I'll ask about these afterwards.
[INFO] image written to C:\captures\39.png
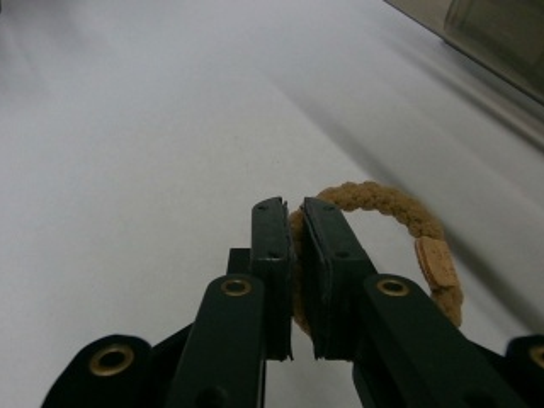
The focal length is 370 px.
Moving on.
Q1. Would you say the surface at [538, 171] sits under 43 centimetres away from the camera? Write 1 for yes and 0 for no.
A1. 1

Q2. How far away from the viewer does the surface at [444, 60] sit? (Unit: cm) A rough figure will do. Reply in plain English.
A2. I'd say 21 centimetres.

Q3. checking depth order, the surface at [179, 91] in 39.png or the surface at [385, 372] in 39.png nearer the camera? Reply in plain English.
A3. The surface at [385, 372] in 39.png is in front.

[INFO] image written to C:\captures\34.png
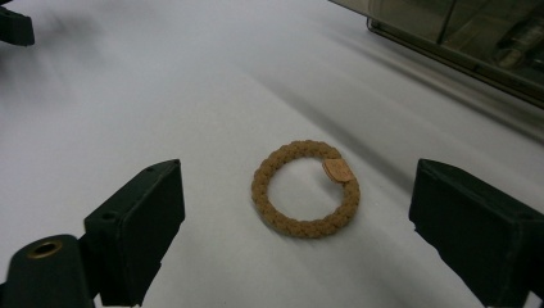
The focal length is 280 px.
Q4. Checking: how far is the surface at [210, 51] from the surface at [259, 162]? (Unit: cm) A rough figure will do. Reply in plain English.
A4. Approximately 12 centimetres.

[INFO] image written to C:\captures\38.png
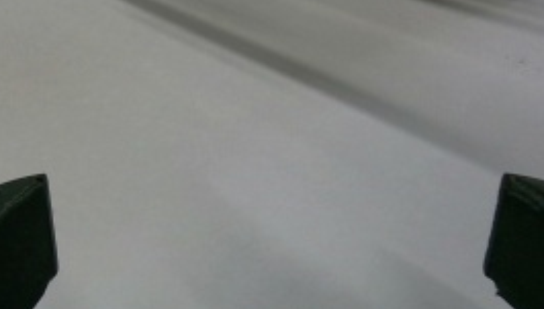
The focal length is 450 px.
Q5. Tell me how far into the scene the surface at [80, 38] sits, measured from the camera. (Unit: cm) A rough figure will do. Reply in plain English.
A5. About 22 centimetres from the camera.

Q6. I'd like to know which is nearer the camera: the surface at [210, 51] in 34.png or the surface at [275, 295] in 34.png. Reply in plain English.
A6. It's the surface at [275, 295] in 34.png.

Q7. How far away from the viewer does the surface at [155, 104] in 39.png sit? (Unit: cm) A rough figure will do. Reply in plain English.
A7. The camera is 21 centimetres from the surface at [155, 104] in 39.png.

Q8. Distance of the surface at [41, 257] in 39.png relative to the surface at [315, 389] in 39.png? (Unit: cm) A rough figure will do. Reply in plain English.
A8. 14 centimetres or so.

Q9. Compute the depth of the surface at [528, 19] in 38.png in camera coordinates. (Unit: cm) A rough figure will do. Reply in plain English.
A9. About 18 centimetres from the camera.

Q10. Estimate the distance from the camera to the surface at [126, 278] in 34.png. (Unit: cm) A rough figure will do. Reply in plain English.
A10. 6 centimetres from the camera.

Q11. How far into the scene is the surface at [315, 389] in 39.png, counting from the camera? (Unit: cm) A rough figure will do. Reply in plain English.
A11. That's 14 centimetres.

